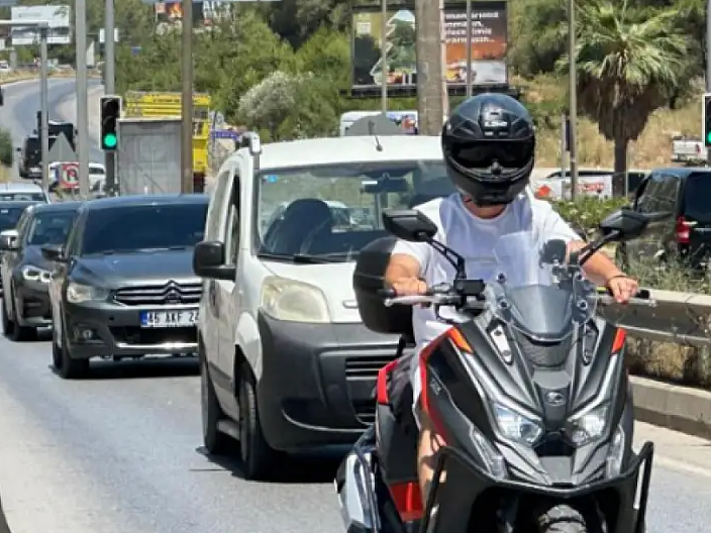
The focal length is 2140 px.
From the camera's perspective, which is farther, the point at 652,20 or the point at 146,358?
the point at 652,20

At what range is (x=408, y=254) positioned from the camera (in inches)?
270

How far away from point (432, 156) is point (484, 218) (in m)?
5.81

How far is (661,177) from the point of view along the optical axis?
29.5 m

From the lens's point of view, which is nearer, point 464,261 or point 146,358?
point 464,261

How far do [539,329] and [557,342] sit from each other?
0.21ft

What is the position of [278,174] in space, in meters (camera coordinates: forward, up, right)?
(13.01, 0.56, -0.47)

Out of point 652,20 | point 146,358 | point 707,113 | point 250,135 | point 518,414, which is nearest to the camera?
point 518,414

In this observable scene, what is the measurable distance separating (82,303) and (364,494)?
12362 mm

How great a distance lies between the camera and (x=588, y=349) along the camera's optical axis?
6.16m

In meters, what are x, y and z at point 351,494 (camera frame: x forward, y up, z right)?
(6.97, -0.74, -0.01)

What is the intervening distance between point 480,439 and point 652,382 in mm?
8933

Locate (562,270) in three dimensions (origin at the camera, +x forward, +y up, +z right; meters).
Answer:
(6.34, -0.01, 0.61)

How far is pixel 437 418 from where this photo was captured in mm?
6270

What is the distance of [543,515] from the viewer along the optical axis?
5.94 metres

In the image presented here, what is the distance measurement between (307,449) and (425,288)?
245 inches

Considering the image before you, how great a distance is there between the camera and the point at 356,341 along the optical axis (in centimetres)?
1165

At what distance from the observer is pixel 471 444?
6.06 m

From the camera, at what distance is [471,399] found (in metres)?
6.13

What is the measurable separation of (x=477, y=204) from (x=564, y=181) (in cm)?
5542

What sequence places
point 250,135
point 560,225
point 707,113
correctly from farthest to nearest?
point 707,113 > point 250,135 > point 560,225

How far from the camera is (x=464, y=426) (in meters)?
6.12

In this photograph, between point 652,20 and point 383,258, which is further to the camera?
point 652,20
